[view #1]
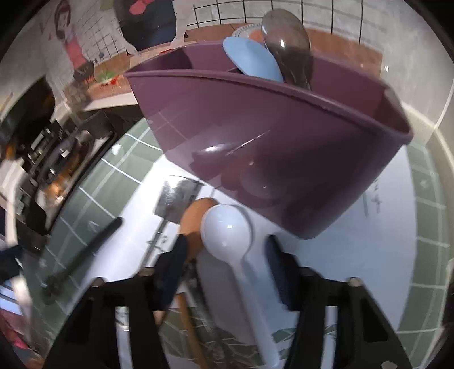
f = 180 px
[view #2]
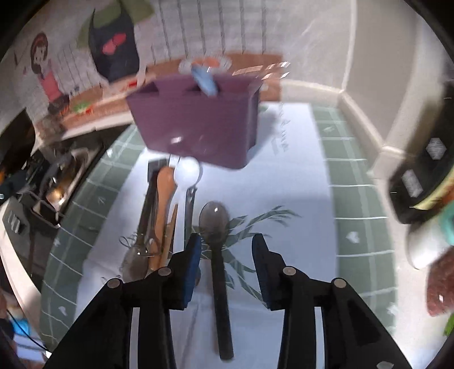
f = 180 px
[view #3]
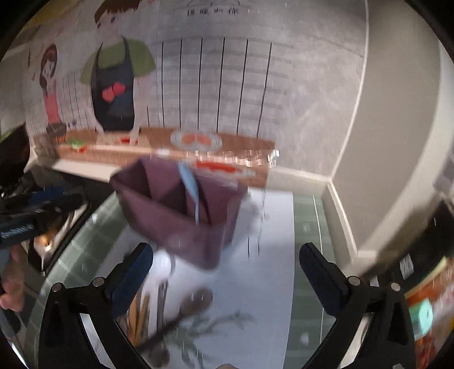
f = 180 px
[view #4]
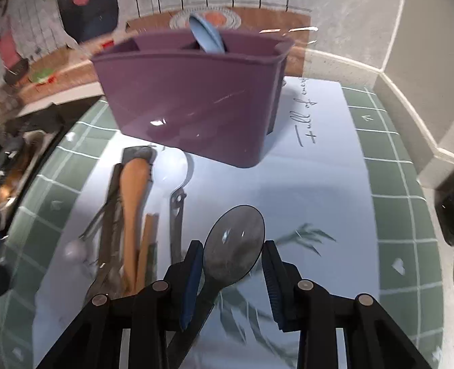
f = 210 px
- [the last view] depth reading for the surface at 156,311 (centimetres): 6
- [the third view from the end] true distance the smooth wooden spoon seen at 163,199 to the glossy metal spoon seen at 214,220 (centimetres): 7
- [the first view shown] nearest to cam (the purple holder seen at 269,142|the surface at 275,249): purple holder seen at 269,142
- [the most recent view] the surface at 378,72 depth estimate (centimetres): 25
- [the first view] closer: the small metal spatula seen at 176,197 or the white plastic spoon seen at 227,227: white plastic spoon
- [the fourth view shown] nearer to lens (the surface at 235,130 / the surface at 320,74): surface at 235,130
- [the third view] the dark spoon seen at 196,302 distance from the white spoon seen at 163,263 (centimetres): 8
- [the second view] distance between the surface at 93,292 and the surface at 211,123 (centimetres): 25
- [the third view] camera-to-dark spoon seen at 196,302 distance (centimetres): 20
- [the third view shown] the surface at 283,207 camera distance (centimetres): 34
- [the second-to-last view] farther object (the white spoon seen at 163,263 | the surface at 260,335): white spoon seen at 163,263
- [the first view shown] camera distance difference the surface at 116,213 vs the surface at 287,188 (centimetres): 7
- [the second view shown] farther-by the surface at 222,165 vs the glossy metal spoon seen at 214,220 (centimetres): 5
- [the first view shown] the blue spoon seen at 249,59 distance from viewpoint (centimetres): 8
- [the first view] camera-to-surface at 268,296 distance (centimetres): 11
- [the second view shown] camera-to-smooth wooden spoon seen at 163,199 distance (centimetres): 21
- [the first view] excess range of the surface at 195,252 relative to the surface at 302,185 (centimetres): 5
